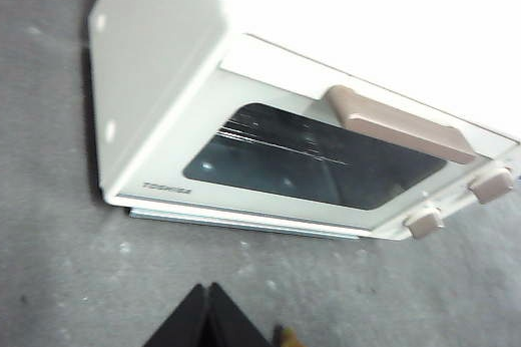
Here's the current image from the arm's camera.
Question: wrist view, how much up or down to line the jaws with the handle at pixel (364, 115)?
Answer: 0.7 inches up

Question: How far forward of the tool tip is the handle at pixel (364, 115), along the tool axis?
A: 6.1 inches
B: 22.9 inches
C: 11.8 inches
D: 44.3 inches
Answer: A: 6.1 inches

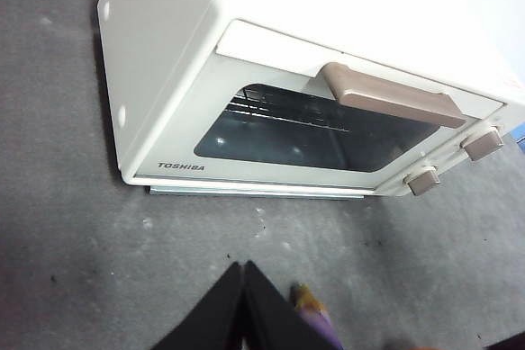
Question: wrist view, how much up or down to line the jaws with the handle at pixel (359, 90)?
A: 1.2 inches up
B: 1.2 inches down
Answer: A: 1.2 inches up

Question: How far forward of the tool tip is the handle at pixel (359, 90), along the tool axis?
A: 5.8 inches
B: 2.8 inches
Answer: A: 5.8 inches

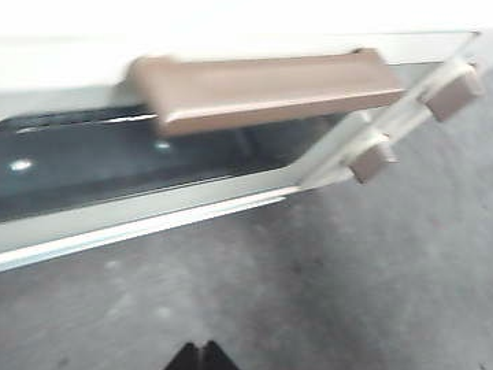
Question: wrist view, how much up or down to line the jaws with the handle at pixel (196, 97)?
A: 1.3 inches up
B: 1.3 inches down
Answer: A: 1.3 inches up

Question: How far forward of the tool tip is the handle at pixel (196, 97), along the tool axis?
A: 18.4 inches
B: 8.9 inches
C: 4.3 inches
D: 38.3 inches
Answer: C: 4.3 inches

